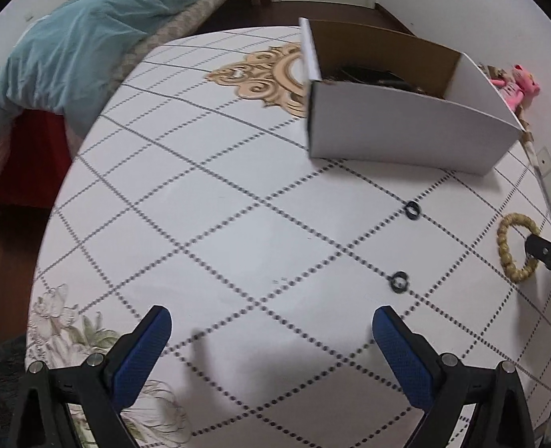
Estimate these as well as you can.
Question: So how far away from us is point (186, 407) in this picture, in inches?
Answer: roughly 4.5 in

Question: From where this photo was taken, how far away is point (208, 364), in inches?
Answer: roughly 4.9 in

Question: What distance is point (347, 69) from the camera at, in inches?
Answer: roughly 8.1 in

